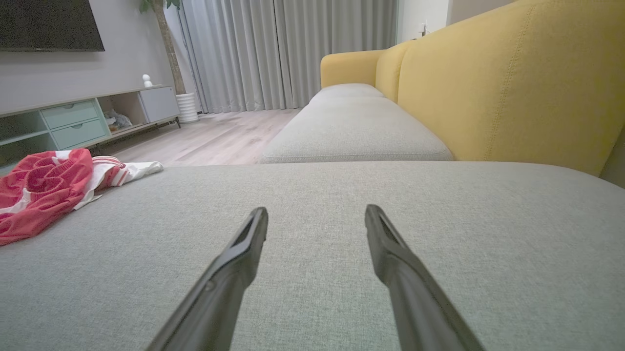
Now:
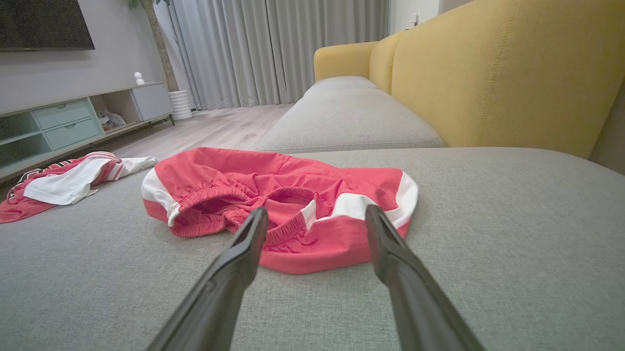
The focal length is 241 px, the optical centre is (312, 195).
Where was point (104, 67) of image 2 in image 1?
[113, 68]
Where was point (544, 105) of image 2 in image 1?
[555, 120]
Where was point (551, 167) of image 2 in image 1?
[564, 187]
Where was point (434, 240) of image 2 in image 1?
[447, 264]
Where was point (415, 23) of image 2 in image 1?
[422, 33]
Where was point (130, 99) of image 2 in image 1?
[138, 100]
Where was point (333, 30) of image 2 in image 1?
[340, 38]
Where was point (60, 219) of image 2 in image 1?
[62, 225]
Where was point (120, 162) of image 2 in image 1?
[124, 167]
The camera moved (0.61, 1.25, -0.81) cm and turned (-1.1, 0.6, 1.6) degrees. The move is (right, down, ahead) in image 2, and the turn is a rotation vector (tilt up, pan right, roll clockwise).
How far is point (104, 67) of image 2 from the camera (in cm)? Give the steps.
In image 1: (113, 68)
Lens distortion: too large to triangulate
Estimated depth ≈ 238.3 cm
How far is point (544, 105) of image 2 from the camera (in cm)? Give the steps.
In image 1: (555, 120)
Lens distortion: too large to triangulate
Estimated depth ≈ 50.2 cm
